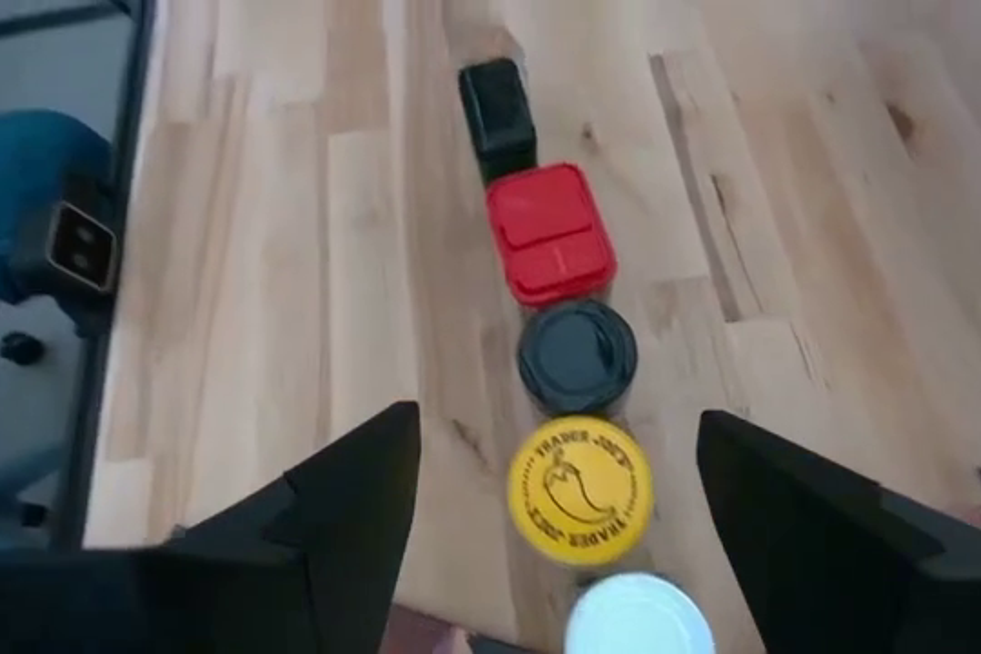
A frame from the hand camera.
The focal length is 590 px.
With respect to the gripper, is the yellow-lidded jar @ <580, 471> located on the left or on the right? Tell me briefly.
Measured against the claw, the yellow-lidded jar @ <580, 471> lies right.
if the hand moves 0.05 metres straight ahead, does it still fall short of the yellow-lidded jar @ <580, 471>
yes
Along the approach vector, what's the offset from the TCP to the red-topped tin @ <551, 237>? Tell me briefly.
The axial distance from the jaws to the red-topped tin @ <551, 237> is 16.1 centimetres.
